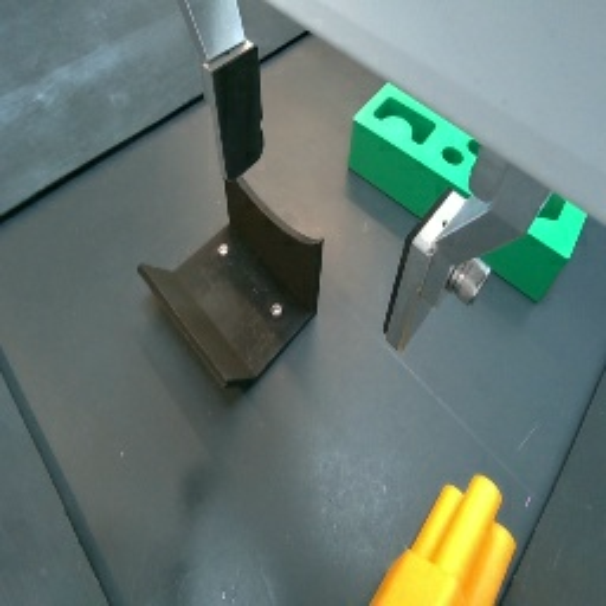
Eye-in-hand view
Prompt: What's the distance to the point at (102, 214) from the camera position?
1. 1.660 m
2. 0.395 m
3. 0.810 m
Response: 2

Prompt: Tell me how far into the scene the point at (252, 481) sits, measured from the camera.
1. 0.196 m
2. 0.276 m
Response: 2

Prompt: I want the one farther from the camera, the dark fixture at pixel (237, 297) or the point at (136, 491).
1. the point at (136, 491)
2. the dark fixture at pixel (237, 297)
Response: 2

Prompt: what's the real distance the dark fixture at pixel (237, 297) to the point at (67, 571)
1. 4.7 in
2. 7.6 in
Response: 2

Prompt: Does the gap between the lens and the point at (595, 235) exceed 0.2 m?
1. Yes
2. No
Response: 1

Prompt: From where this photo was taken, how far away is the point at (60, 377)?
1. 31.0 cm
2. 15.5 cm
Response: 1

